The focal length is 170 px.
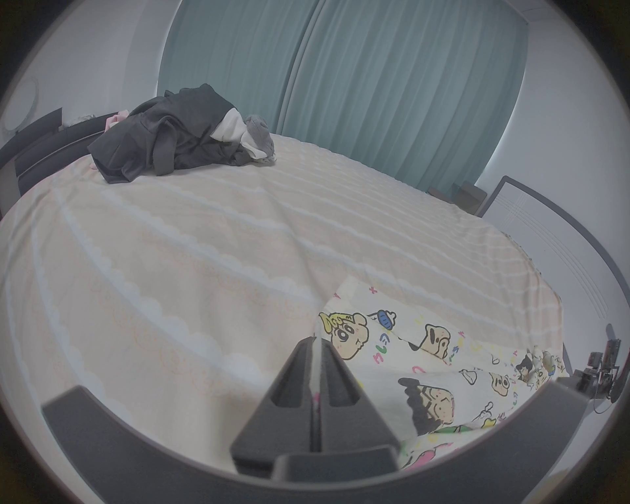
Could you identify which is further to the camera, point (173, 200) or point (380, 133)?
point (380, 133)

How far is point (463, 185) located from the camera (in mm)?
1153

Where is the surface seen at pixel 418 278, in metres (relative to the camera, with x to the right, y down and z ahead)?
(0.154, 0.039, 0.227)

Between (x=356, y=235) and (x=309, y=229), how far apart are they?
7.9 centimetres

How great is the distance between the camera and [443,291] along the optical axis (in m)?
0.221

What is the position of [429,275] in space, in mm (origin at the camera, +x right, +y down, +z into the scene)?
(187, 37, 243)

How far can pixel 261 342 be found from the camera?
0.361ft

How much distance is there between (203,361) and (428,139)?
1624 millimetres

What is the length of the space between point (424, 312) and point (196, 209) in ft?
1.000

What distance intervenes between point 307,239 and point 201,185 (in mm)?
209

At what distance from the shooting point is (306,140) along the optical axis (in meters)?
1.204

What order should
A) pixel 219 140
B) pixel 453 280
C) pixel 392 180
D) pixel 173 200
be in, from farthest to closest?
pixel 392 180, pixel 219 140, pixel 453 280, pixel 173 200

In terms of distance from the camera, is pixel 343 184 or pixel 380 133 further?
pixel 380 133

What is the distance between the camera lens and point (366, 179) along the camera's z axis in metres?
0.628

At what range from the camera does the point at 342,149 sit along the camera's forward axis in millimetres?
1206

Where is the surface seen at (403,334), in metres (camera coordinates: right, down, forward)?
(0.077, 0.071, 0.129)

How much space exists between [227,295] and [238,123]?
389 mm

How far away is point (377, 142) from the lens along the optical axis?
111.9cm

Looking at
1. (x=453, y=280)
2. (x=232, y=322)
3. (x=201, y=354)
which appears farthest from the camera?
(x=453, y=280)

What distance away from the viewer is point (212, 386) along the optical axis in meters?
0.078

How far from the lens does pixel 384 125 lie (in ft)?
3.365

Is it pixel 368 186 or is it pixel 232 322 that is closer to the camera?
pixel 232 322

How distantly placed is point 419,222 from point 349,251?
34.2 cm
